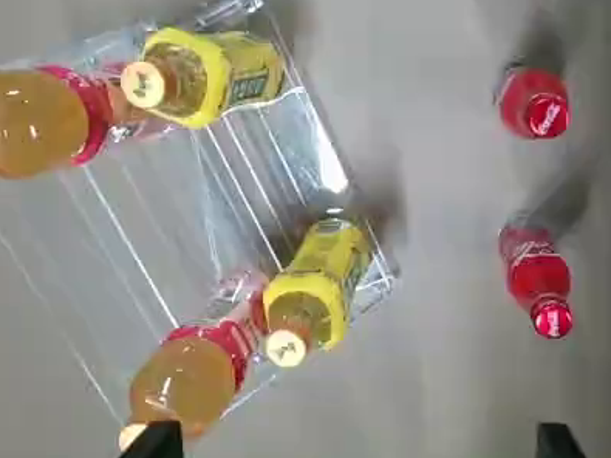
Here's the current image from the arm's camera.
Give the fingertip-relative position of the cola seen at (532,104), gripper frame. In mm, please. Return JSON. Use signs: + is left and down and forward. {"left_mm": -93, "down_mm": -107, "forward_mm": 251}
